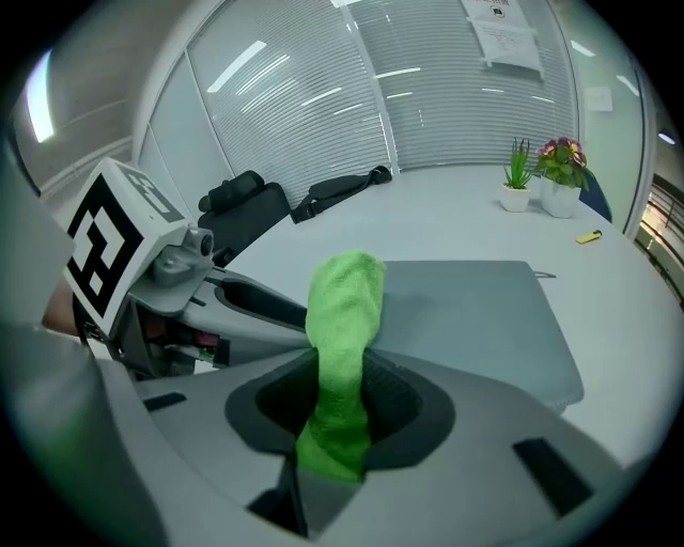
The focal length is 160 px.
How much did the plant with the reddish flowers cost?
The photo can't tell me that.
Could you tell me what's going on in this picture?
A gripper holds a green cloth near a flat gray object on a white table, with two potted plants, a black chair and window blinds in the background.
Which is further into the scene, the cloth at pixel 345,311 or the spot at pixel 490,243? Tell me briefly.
My answer is the spot at pixel 490,243.
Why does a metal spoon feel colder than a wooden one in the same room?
Metal conducts heat away from your hand faster than wood does.
